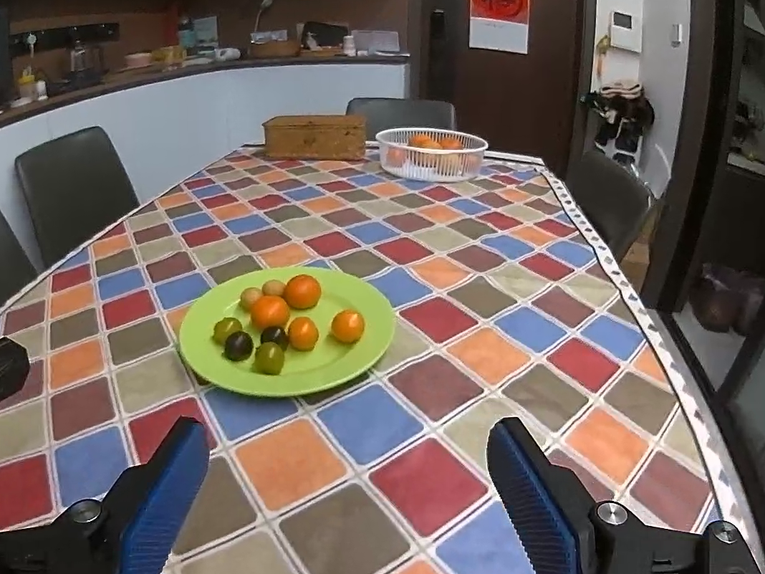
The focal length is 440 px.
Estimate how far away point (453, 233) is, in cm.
69.4
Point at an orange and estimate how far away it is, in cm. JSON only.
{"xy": [304, 292], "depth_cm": 48.3}
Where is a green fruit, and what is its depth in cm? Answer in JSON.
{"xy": [268, 360], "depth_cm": 39.5}
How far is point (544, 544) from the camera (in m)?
0.078
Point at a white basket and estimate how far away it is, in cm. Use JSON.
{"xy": [415, 163], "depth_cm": 90.1}
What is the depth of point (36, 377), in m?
0.394
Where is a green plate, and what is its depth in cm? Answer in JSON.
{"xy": [332, 363], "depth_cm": 40.6}
